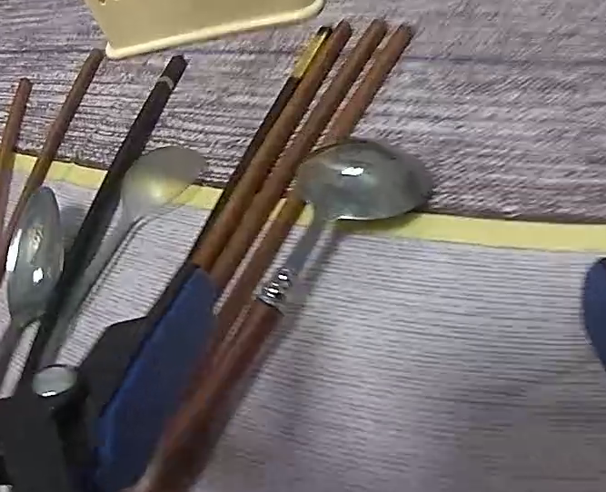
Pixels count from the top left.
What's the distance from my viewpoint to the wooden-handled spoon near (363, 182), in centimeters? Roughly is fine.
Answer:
19
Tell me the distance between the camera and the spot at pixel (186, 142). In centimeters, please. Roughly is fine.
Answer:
25
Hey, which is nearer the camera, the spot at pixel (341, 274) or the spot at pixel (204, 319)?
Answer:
spot at pixel (204, 319)
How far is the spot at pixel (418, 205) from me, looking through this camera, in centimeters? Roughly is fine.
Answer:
19
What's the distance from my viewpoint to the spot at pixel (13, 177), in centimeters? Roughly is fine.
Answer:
26
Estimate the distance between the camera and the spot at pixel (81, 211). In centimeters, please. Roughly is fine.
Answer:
24
